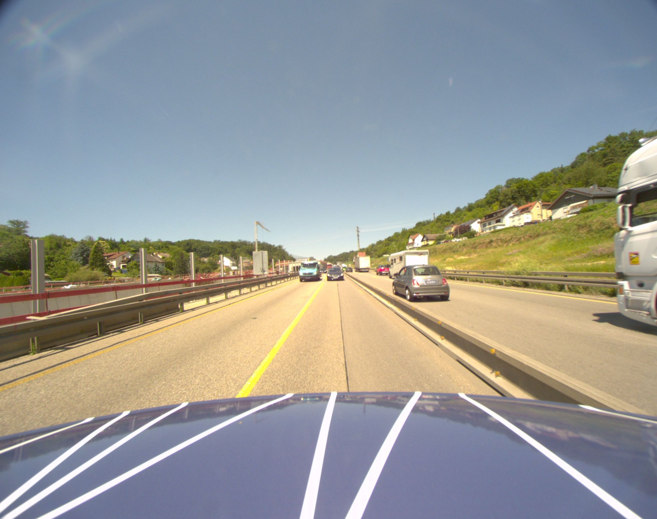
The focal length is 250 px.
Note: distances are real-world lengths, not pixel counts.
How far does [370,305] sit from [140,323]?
7844mm

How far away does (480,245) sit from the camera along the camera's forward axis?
68898 millimetres

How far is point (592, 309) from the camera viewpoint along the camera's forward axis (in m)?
7.57

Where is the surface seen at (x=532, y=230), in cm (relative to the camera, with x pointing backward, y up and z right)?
(-5416, 643, 4525)

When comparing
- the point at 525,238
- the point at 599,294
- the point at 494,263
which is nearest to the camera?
the point at 599,294

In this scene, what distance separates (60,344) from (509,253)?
4968cm

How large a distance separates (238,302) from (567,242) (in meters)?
39.9

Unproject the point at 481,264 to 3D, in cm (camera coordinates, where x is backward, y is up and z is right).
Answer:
(-3616, -70, 2268)

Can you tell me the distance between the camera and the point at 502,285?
47.3ft

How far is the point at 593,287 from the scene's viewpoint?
29.9 ft

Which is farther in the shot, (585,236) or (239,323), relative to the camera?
(585,236)

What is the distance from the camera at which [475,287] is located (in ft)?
50.2

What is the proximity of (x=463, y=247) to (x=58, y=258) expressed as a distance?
117583mm

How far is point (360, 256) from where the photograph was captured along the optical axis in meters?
60.1

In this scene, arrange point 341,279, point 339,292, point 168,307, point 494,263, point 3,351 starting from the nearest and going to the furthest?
point 3,351 → point 168,307 → point 339,292 → point 341,279 → point 494,263

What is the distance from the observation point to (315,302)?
11.5 m

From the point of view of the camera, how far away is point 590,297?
9542 mm

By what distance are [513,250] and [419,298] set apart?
47259mm

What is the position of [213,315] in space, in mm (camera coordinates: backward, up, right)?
(-9257, -2096, -4246)

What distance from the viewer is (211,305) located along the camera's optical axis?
11980 mm

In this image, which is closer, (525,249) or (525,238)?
(525,249)

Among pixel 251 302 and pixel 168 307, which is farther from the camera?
pixel 251 302

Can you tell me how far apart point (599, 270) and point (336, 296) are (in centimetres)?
1413
